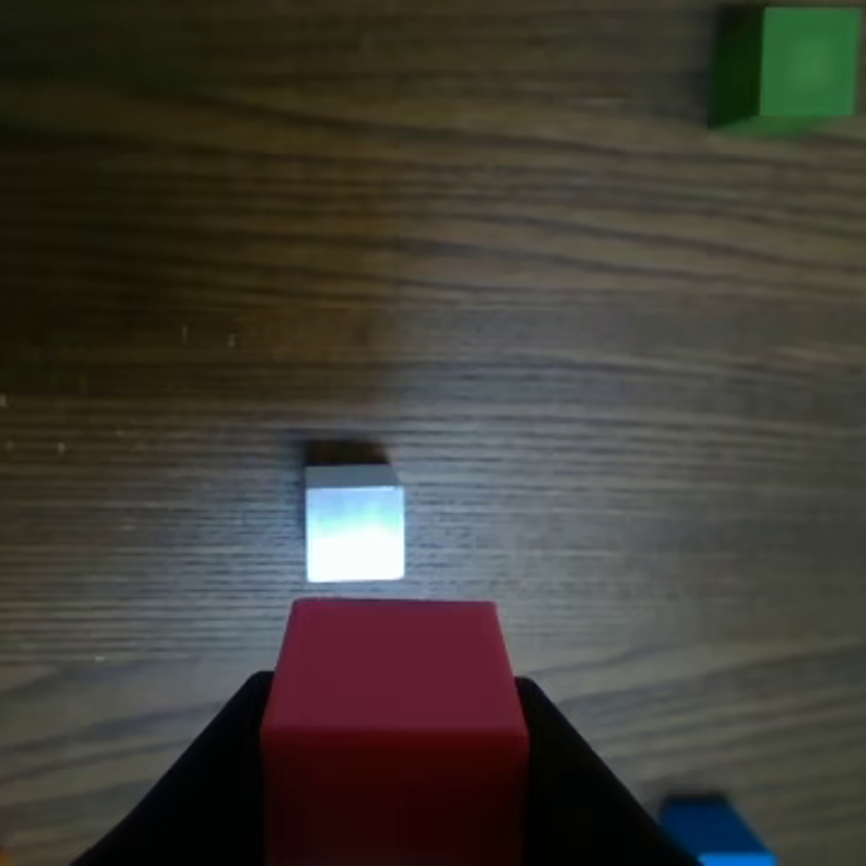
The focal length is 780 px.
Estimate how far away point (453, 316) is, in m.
0.227
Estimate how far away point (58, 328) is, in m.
0.215
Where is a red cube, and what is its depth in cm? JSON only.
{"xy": [390, 730], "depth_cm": 7.8}
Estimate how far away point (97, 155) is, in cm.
20.9
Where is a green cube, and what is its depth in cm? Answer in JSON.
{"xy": [787, 49], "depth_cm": 19.8}
